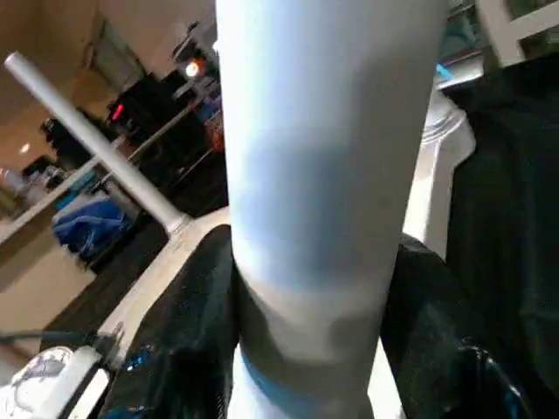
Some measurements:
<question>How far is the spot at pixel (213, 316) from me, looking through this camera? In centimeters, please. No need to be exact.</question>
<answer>I'd estimate 6 centimeters.</answer>
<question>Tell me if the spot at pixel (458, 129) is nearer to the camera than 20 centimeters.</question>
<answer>Nope.</answer>
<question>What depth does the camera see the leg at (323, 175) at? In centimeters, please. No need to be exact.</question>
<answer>5 centimeters or so.</answer>
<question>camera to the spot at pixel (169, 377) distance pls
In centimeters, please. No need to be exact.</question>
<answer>About 5 centimeters.</answer>
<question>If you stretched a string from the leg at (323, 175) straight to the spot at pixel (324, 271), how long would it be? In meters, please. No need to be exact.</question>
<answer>Looks like 0.02 meters.</answer>
